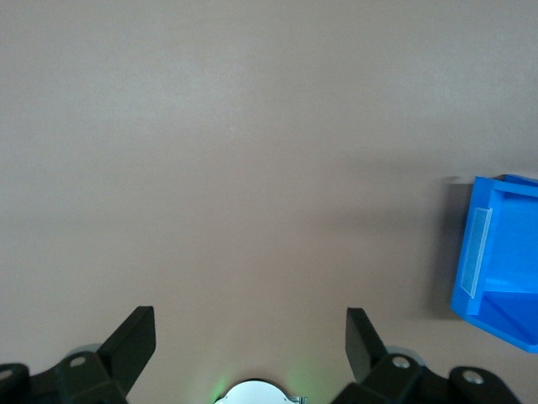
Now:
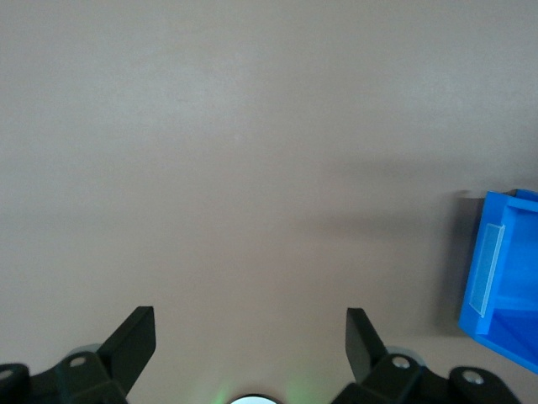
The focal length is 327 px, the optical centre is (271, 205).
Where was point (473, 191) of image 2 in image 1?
[462, 177]
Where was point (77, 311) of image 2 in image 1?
[82, 301]
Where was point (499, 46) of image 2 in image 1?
[485, 35]
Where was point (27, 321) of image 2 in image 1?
[34, 311]
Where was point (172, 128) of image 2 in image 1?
[170, 121]
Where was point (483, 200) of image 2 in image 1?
[472, 185]
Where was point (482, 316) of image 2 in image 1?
[472, 297]
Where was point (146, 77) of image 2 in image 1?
[144, 72]
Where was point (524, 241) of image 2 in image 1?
[513, 224]
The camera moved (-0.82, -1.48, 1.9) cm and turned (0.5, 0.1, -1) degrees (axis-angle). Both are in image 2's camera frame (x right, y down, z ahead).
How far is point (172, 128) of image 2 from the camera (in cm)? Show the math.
Same point in image 1: (170, 121)
Lens distortion: small
Without the rotation = (170, 121) rotated by (-0.5, -0.1, 1) degrees = (171, 122)
Parallax in y = 122 - 128 = -6 px, too small to triangulate
Depth by eye ~ 55.3 cm
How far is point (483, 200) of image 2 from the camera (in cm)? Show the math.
Same point in image 1: (472, 185)
Lens distortion: small
Without the rotation = (472, 185) rotated by (-0.5, -0.1, 1) degrees = (471, 191)
Parallax in x = 471 - 483 = -12 px
Pixels from centre = 471 - 271 = 200 px
Depth = (focal length * move right - pixels from centre * move ahead) / parallax = (327 * (-0.82) - 200 * 1.9) / (-12) = (-268.14 - 380) / (-12) = -648.14 / (-12) = 54.0 cm
